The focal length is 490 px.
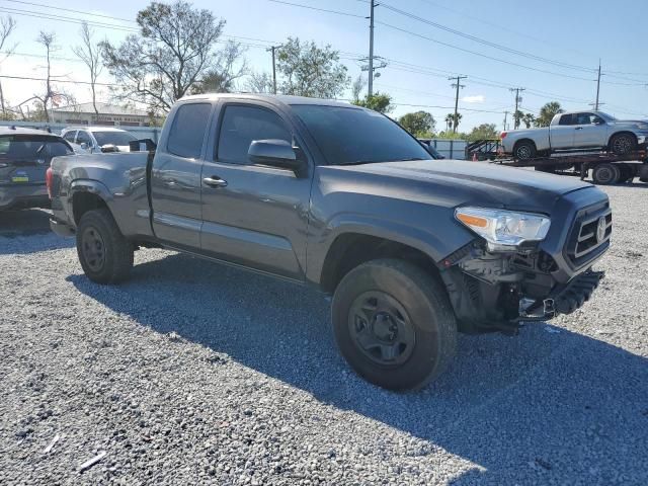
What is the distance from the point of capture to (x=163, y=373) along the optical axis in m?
3.35

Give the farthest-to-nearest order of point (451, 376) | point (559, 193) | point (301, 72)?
point (301, 72), point (451, 376), point (559, 193)

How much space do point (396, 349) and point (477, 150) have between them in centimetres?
2136

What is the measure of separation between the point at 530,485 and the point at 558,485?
0.13m

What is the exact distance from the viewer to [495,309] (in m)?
2.86

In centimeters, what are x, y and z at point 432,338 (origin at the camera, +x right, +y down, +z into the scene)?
(64, 56, 288)

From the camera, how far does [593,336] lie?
13.1ft

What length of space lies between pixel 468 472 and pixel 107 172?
4.18m

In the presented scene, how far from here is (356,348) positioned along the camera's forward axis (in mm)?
3242

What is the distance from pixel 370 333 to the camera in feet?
10.5

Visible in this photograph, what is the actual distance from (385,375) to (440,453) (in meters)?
0.65

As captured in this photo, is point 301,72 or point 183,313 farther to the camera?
point 301,72

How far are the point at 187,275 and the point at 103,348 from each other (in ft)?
6.32

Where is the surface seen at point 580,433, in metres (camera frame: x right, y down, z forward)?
(1.42, 1.06, 2.71)

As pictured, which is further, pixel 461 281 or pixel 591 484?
pixel 461 281

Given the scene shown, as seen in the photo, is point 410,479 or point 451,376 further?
point 451,376

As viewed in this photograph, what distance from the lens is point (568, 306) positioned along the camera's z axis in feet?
9.16

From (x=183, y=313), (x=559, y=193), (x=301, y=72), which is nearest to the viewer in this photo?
(x=559, y=193)

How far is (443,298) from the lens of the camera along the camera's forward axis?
294 centimetres

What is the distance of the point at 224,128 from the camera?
4070 mm

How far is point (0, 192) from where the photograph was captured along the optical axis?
7.67 metres

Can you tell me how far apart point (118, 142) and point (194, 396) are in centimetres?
1306

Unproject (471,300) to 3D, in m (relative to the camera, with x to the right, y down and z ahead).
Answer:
(0.86, 0.34, 2.87)
